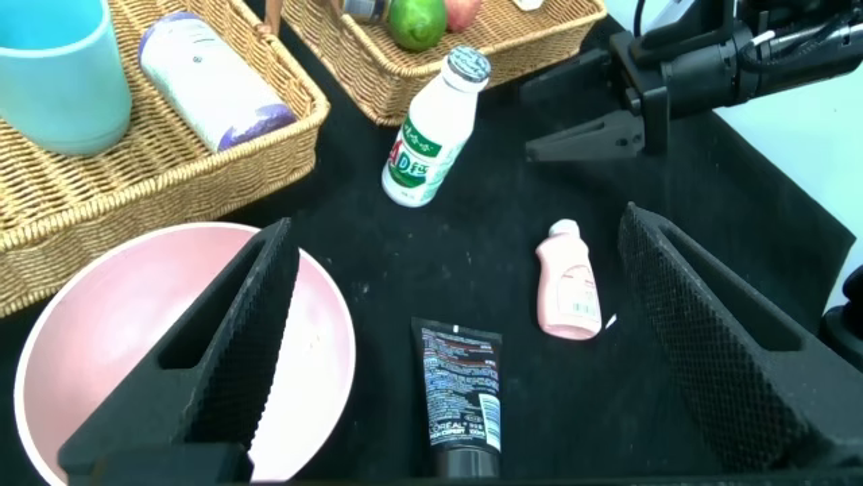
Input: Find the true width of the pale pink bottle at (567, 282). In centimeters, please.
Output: ~4.9 centimeters
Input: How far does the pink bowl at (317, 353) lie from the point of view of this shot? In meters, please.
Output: ~0.272 meters
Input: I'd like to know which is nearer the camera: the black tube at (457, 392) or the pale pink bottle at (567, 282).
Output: the black tube
